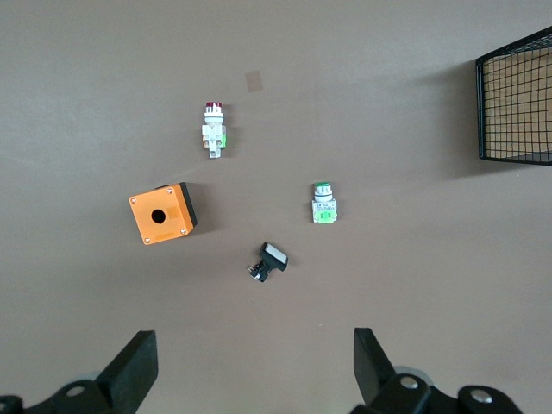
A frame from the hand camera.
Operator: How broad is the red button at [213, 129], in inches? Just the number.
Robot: 1.5
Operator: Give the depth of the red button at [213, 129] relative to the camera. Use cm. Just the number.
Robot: 50.3
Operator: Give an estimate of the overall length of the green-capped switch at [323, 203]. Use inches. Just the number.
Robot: 2.6
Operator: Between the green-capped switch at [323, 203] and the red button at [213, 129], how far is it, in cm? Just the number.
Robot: 20.5
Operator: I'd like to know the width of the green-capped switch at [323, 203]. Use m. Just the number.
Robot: 0.040
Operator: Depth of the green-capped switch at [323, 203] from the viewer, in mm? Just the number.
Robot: 534
